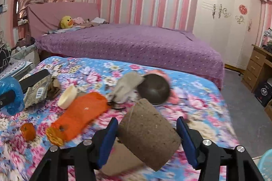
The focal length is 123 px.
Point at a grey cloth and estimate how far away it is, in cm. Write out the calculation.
Position in the image: (126, 85)
Edges: (113, 100), (137, 72)
Apparent size = √((137 − 113)² + (100 − 72)²) = 37 px
Physical size ≈ 8.0 cm
Depth = focal length × physical size / apparent size = 123 × 8.0 / 37 = 26.6 cm
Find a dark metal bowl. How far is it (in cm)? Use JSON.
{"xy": [154, 89], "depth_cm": 30.3}
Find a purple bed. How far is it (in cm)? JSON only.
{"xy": [126, 44], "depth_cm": 91.9}
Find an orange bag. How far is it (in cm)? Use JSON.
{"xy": [83, 113], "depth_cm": 21.0}
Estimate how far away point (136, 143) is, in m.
0.098
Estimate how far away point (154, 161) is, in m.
0.089
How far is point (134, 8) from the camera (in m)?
2.403
